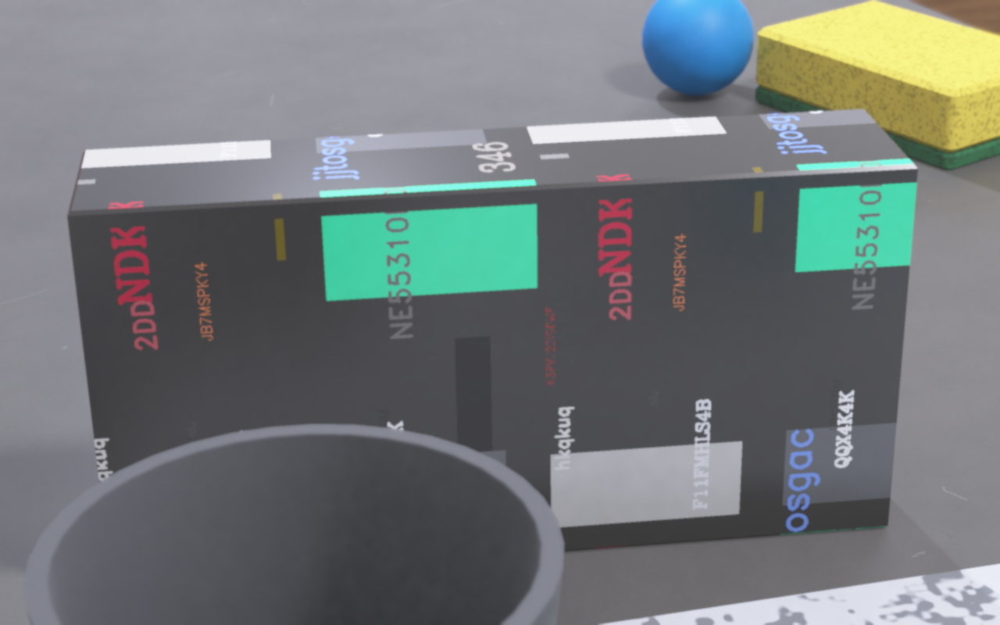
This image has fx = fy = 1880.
Quick sanity check: the box at <525, 308> more than 60 centimeters out from the camera? Answer: no
Determine whether the ball at <698, 44> is positioned at a distance of less than 40 centimeters from the camera. Answer: no
If I'm looking through this camera, how far away is the surface at <435, 126>? Answer: 69.9 centimeters
Find the distance between the surface at <171, 580> and the camera. Answer: 27.2 centimeters
Is the sponge at <890, 77> or is the surface at <539, 16> the farther one from the camera? Answer: the surface at <539, 16>
Tell me the distance between the camera and the surface at <332, 610>. Answer: 28.4 centimeters
Depth of the surface at <598, 22> from the viewer? Answer: 82.0 centimeters
